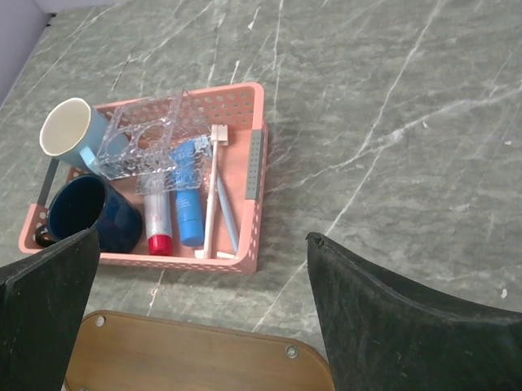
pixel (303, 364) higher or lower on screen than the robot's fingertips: Lower
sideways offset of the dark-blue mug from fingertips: Left 16.0cm
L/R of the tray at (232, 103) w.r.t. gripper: Right
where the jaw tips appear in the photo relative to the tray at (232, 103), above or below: Below
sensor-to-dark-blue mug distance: 46.6cm
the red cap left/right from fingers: Left 5.9cm
